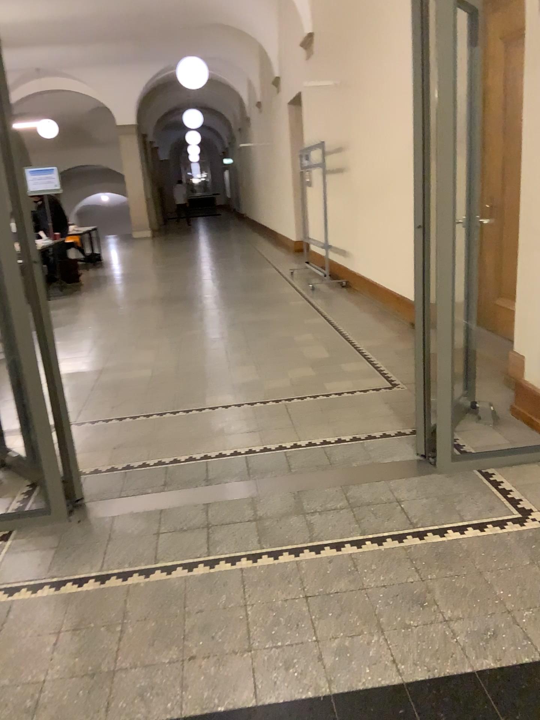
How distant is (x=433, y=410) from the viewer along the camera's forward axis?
2.66 meters

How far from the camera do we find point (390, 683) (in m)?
1.63

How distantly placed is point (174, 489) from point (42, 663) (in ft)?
3.44

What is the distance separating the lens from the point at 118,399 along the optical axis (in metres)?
4.04

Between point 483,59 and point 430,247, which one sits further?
point 483,59

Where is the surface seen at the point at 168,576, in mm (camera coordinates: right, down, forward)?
(-358, 805, 2145)

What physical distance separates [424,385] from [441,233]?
0.67m

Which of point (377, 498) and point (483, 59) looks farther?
point (483, 59)

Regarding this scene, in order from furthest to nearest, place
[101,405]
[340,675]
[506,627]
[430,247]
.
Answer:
[101,405] > [430,247] > [506,627] > [340,675]

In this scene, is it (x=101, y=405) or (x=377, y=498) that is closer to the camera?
(x=377, y=498)

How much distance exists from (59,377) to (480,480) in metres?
1.88

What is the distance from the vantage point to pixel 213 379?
14.0 ft

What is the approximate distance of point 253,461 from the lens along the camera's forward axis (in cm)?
299

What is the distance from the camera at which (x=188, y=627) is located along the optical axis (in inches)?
74.6

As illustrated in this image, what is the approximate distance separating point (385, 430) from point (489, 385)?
2.75 ft

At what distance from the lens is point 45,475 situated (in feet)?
8.41

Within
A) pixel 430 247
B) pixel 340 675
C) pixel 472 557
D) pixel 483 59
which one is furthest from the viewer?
pixel 483 59

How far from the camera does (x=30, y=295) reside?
8.04 feet

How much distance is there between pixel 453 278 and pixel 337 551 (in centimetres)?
120

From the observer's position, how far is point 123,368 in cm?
471

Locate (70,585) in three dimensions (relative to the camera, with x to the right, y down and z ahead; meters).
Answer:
(-0.71, 0.83, 2.14)

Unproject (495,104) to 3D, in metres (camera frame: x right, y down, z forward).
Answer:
(1.68, -1.84, 4.43)

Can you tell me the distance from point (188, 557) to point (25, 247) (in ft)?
4.52
